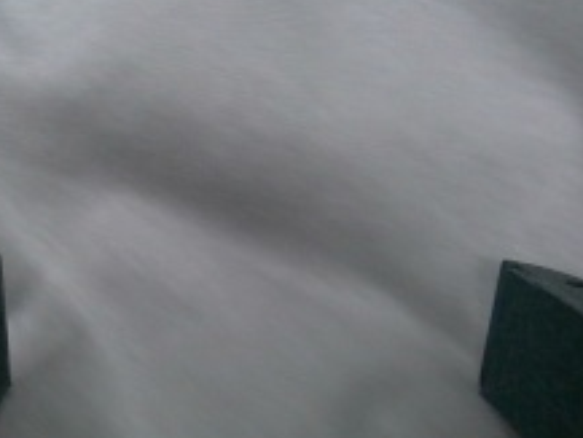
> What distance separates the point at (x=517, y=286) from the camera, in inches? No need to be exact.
4 inches
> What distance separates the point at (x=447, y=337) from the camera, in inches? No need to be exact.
5 inches
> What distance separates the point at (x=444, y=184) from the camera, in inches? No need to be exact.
5 inches
